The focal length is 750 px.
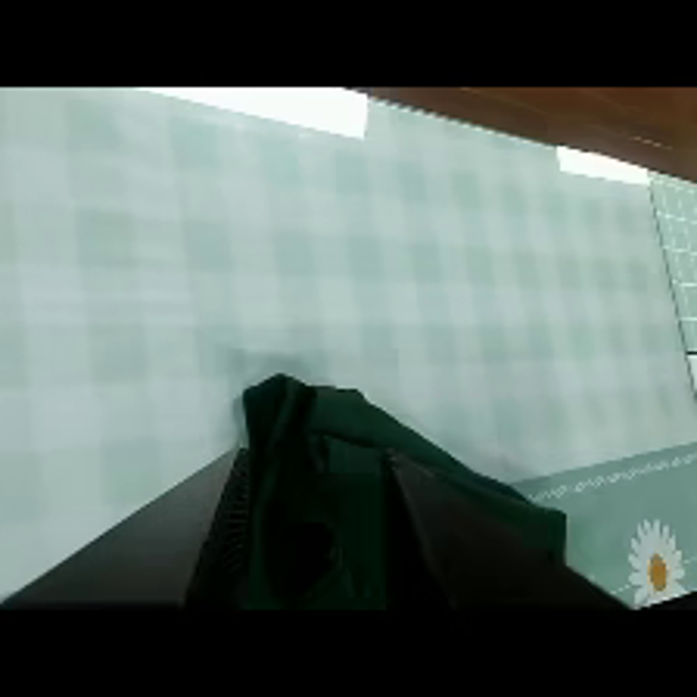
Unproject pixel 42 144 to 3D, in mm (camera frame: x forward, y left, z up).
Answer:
(469, 177, 136)

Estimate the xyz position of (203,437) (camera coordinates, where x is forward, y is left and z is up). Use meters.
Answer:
(0.503, 0.081, -0.052)

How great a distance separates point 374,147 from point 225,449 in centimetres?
30.9

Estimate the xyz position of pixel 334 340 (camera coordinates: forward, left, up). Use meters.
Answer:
(0.589, -0.008, 0.016)

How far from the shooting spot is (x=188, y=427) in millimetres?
497

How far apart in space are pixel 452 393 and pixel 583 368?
8.24 inches

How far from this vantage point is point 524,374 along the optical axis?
0.73 metres

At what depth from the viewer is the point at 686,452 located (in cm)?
89.1

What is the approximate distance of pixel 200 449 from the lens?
0.50m

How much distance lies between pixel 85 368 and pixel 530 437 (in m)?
0.43

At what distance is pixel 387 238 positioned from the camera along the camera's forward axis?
0.65 metres

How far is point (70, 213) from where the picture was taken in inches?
18.61

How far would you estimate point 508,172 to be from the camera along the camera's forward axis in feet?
2.54

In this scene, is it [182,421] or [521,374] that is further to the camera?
[521,374]

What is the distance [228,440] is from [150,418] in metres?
0.06

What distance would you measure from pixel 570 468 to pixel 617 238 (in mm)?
307

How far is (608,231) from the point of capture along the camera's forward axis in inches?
34.53

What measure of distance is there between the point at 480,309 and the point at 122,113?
1.202ft

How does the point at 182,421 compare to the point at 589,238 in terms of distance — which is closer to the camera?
the point at 182,421

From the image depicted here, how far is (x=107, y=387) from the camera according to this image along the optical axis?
468 mm

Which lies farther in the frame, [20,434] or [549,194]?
[549,194]
